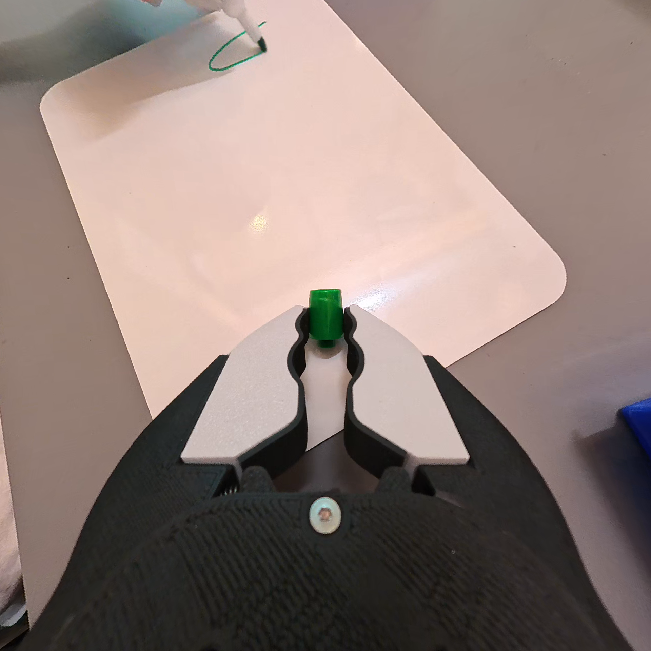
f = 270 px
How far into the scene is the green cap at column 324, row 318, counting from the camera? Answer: 5.1 in
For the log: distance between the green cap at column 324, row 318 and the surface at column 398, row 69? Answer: 7.7 in
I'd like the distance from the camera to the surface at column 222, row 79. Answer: 7.9 in
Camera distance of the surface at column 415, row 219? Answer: 6.4 in
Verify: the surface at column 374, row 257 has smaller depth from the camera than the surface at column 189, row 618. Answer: No
